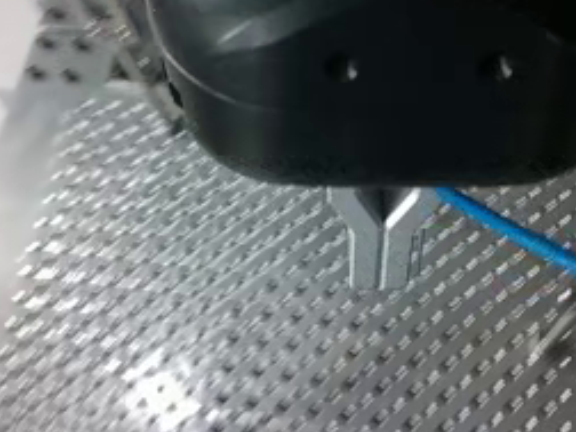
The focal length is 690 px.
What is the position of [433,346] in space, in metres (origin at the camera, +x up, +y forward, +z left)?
(-0.084, 0.442, -0.093)

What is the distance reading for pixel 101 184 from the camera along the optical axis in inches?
20.59

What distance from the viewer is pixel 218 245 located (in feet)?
1.605

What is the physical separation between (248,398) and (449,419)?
0.414 ft

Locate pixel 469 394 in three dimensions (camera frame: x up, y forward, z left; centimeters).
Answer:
(-11.1, 42.5, -11.3)

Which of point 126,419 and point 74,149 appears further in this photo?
point 74,149

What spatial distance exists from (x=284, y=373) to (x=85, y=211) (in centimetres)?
19.2

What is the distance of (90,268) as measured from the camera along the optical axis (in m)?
0.495

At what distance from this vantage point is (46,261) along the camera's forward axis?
50.2 centimetres

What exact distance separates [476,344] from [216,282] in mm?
178

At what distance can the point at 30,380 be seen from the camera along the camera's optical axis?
46.7cm

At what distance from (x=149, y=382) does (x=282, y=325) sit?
0.093 metres

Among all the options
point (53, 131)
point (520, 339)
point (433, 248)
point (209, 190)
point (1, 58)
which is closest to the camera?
point (520, 339)

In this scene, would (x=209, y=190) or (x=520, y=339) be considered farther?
(x=209, y=190)

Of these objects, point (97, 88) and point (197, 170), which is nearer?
point (197, 170)

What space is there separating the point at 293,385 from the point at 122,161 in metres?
0.215

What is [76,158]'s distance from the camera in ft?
1.755

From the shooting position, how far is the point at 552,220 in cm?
46.4

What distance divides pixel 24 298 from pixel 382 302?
0.813 ft

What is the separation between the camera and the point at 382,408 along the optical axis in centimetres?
42.8

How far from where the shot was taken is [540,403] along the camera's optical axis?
417 mm

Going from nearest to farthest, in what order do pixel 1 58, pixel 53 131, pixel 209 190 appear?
pixel 209 190, pixel 53 131, pixel 1 58

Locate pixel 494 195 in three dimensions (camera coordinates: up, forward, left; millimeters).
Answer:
(14, 478, -144)
